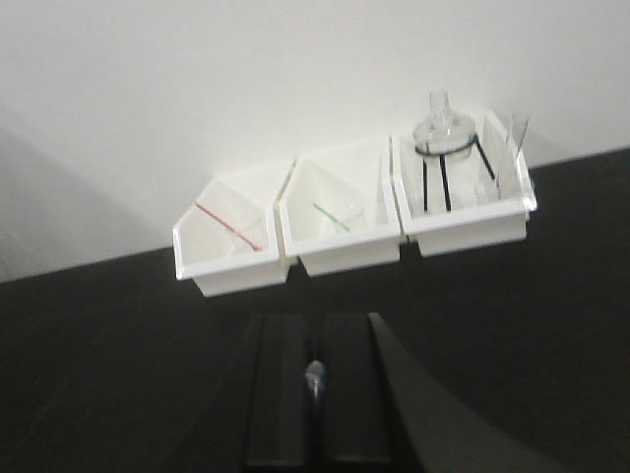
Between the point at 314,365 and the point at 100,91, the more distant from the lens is the point at 100,91.
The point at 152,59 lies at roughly 30 inches from the camera.
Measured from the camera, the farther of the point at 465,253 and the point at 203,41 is the point at 203,41.
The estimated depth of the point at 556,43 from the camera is 27 inches.
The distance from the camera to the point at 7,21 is 30 inches.
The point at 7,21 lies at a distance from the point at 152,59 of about 9 inches.
